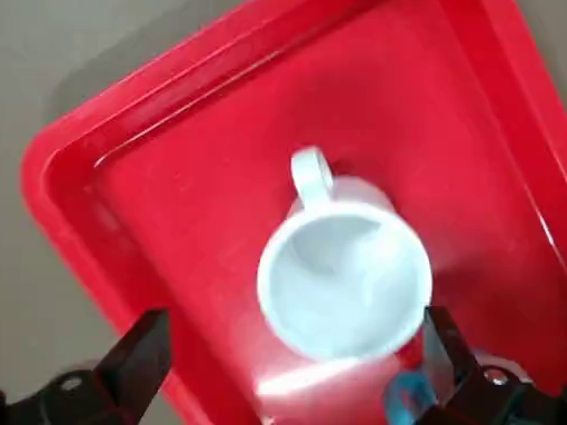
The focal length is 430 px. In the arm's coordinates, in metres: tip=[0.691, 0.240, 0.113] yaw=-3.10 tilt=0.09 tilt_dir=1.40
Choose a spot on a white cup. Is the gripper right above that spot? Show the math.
White cup: pixel (346, 268)
Spot straight below the gripper: (310, 235)
Offset right in the picture ≈ 0.018 m
Offset up in the picture ≈ -0.018 m
Picture right, in the arm's axes = (cos(yaw), sin(yaw)) = (cos(-3.10), sin(-3.10)) = (-0.999, -0.042)
Picture up, in the arm's axes = (-sin(yaw), cos(yaw)) = (0.042, -0.999)
Move = offset right × picture right + offset up × picture up = 0.018 × (-0.999, -0.042) + (-0.018) × (0.042, -0.999) = (-0.019, 0.017) m
Goal = tip + move = (0.691, 0.240) + (-0.019, 0.017) = (0.672, 0.257) m
Distance to move = √((-0.019)² + 0.017²) = 0.025 m
Lined up (within 0.02 m)? 0.025 ≥ 0.02, so no
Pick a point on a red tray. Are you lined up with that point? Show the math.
Red tray: pixel (390, 57)
Spot straight below the gripper: (310, 235)
Offset right in the picture ≈ 0.043 m
Offset up in the picture ≈ 0.091 m
Picture right, in the arm's axes = (cos(yaw), sin(yaw)) = (cos(-3.10), sin(-3.10)) = (-0.999, -0.042)
Picture up, in the arm's axes = (-sin(yaw), cos(yaw)) = (0.042, -0.999)
Move = offset right × picture right + offset up × picture up = 0.043 × (-0.999, -0.042) + 0.091 × (0.042, -0.999) = (-0.039, -0.093) m
Goal = tip + move = (0.691, 0.240) + (-0.039, -0.093) = (0.652, 0.147) m
Distance to move = √((-0.039)² + (-0.093)²) = 0.101 m
Lined up (within 0.02 m)? 0.101 ≥ 0.02, so no
